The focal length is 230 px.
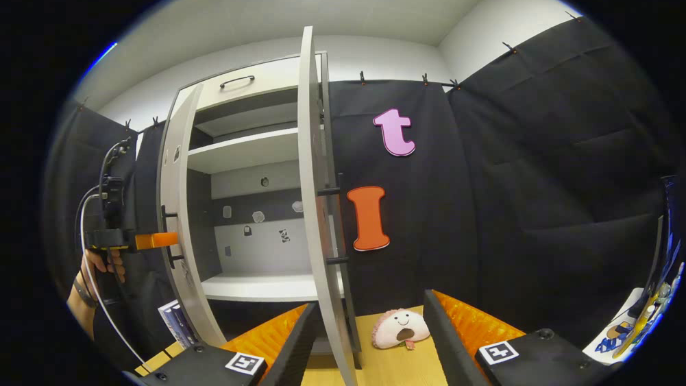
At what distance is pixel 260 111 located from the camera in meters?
0.605

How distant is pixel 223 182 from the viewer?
29.54 inches

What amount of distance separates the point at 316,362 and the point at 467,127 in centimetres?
127.5

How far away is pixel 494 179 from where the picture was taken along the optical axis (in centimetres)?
76.0

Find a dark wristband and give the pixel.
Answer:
(81, 293)

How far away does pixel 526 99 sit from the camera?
0.530m

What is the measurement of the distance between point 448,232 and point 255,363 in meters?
0.956

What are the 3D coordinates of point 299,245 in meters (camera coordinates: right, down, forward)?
(-0.153, 0.199, 0.723)

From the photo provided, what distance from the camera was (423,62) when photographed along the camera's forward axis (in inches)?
54.33

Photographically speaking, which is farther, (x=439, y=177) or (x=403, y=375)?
(x=439, y=177)

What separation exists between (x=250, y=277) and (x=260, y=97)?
625mm

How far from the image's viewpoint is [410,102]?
0.973m

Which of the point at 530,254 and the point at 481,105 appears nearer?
the point at 530,254

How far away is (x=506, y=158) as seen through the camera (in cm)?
69.2

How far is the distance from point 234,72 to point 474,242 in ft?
3.908

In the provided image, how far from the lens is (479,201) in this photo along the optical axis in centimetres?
84.8

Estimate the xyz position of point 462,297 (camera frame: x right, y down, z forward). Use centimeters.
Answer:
(55.8, 55.0, 81.4)

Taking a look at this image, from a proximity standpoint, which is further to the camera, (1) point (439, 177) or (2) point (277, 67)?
(1) point (439, 177)
